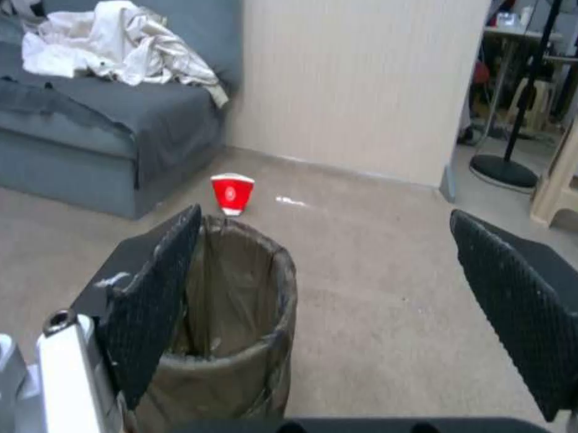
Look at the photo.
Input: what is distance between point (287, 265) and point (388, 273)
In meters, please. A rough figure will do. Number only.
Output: 0.59
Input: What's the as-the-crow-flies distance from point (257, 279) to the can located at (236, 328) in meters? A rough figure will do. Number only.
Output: 0.10
